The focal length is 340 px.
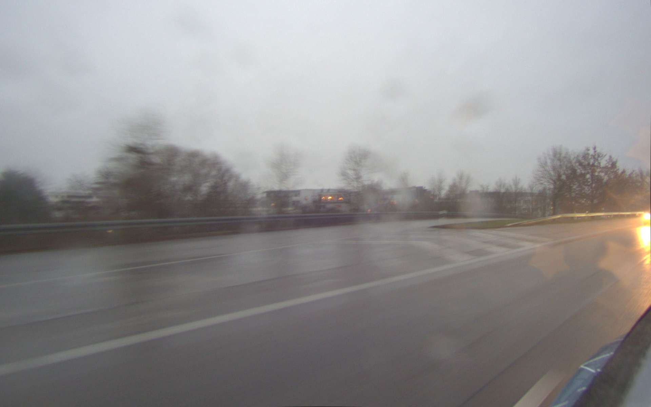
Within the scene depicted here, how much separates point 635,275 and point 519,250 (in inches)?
147

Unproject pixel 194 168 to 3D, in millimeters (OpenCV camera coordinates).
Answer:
(-14647, -3493, 38967)

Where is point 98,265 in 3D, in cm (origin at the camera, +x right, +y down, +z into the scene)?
(-518, 148, 782)

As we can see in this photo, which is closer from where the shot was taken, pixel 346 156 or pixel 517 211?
pixel 346 156

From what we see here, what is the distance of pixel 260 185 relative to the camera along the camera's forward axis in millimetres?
25000

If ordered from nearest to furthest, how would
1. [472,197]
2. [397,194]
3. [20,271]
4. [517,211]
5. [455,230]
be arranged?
1. [20,271]
2. [455,230]
3. [397,194]
4. [472,197]
5. [517,211]

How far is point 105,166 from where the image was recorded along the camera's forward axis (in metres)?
15.8

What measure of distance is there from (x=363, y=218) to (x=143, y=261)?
20754mm

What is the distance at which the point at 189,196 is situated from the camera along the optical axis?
126ft

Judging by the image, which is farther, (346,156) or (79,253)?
(346,156)

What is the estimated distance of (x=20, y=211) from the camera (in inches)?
2237

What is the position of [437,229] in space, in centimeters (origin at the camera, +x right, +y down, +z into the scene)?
(640, 160, 1858)

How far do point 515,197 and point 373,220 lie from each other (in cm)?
6198

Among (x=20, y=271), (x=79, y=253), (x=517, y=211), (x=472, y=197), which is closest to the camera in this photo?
(x=20, y=271)

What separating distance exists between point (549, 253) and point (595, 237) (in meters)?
6.92

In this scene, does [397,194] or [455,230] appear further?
[397,194]

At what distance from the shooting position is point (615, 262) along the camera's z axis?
8.54 m

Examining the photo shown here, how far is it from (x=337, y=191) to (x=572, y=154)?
27121 millimetres

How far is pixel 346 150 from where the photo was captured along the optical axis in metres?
32.3

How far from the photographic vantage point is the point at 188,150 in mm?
38680

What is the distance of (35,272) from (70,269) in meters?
0.58

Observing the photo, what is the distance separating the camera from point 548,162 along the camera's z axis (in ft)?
125

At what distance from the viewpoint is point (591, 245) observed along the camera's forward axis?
471 inches
